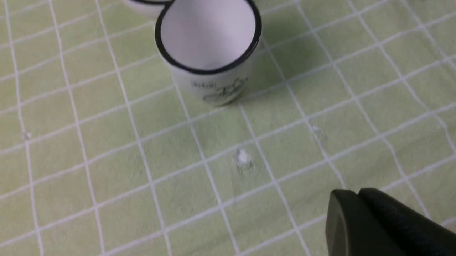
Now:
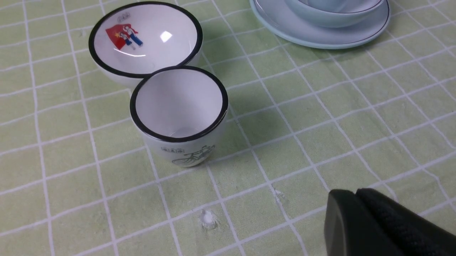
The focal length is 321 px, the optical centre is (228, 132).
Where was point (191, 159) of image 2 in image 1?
[223, 95]
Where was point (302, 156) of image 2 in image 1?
[343, 88]
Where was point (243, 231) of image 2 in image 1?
[279, 170]
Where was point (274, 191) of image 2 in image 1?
[311, 127]
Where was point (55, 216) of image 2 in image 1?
[92, 159]
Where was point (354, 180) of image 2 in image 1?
[400, 111]
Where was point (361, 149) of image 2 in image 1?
[409, 76]
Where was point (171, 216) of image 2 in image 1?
[206, 156]
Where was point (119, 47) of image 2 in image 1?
out of view
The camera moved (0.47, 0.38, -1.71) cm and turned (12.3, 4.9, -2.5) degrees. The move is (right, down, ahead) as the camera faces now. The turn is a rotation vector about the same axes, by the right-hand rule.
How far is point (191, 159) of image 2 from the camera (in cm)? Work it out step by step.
Same point in image 1: (223, 95)
Lens distortion: small
Corrected for the turn = (223, 95) rotated by (-12.3, -4.9, 2.5) degrees = (195, 163)
Disparity in x = 195 - 191 = 4 px, too small to triangulate
Depth ≈ 26.6 cm
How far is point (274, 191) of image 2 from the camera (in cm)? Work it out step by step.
Same point in image 1: (311, 127)
Lens distortion: small
Corrected for the turn = (311, 127) rotated by (-12.3, -4.9, 2.5) degrees = (282, 199)
Disparity in x = 282 - 274 = 8 px, too small to triangulate
Depth ≈ 29.4 cm
